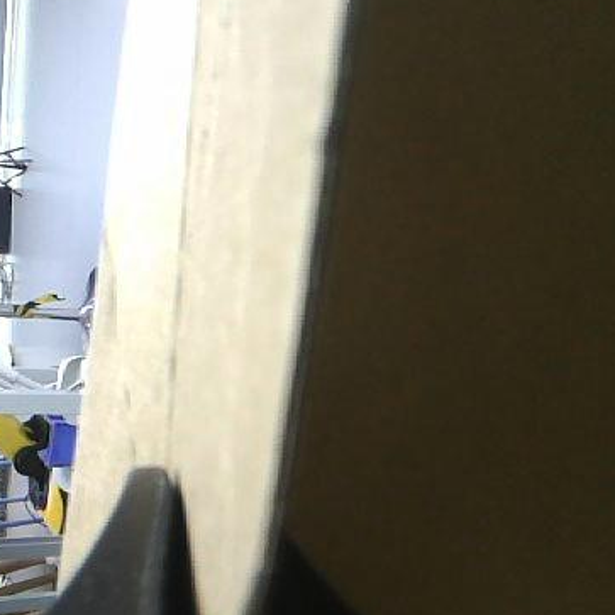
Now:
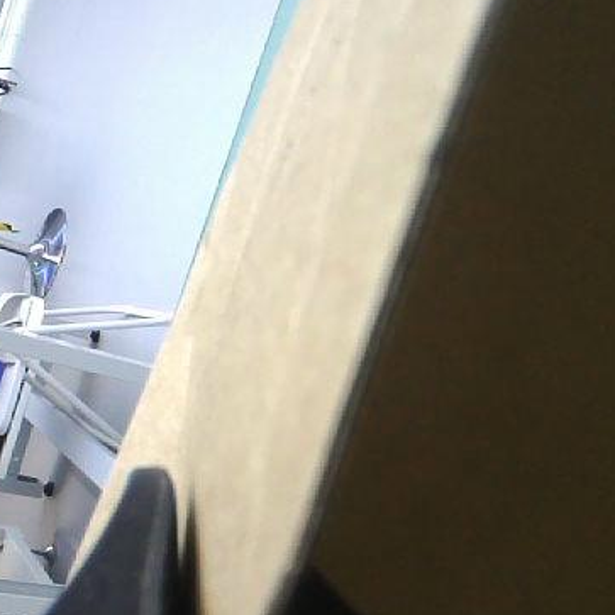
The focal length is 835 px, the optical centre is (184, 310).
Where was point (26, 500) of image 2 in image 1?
hidden
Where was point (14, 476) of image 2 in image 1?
hidden
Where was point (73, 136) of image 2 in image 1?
[95, 194]
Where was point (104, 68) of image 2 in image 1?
[108, 123]
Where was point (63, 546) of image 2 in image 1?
hidden
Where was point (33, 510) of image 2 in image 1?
hidden
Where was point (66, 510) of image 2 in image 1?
hidden
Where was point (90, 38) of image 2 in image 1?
[88, 98]
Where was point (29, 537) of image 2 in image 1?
hidden
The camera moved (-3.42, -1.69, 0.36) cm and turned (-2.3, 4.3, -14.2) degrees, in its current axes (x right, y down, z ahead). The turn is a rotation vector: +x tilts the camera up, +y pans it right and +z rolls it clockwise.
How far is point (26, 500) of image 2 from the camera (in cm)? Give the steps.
Same point in image 1: hidden, so can't triangulate
Depth by eye: about 330.7 cm
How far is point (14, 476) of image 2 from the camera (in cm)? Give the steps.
Same point in image 1: hidden, so can't triangulate
Depth by eye: about 323.9 cm
